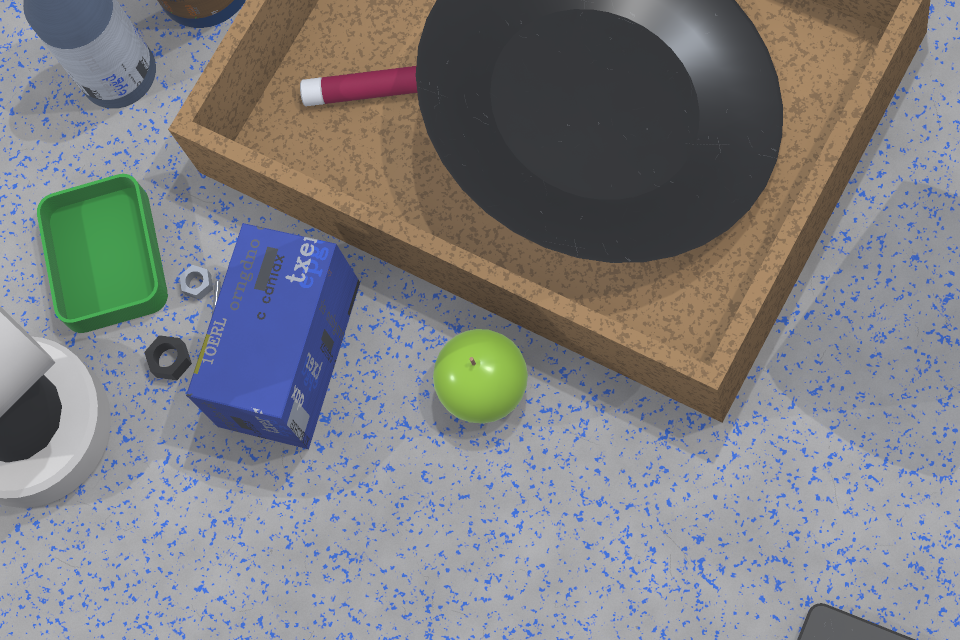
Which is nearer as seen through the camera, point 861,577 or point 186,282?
point 861,577

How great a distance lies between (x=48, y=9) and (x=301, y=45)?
19.0 cm

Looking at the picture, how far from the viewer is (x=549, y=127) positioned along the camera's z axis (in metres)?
1.37

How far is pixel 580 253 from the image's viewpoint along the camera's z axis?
1319 millimetres

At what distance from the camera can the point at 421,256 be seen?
4.395 feet

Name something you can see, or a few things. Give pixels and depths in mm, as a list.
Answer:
- plate [602, 118]: 1379 mm
- box [274, 336]: 1317 mm

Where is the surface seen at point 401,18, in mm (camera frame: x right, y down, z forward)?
(-54, -209, 1457)

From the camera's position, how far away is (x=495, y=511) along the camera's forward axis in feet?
4.40

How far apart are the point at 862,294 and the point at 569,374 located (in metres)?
0.20

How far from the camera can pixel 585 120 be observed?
4.515ft

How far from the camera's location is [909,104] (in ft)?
4.54

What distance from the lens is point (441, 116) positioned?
1341 millimetres

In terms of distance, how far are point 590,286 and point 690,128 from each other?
0.410 feet

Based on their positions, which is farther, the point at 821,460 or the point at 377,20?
the point at 377,20

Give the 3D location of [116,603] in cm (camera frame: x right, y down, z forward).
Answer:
(-23.5, 18.3, 135.9)

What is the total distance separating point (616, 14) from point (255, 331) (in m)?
0.33

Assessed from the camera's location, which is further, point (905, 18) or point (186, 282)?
point (186, 282)

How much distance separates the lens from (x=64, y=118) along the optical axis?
1.48 m
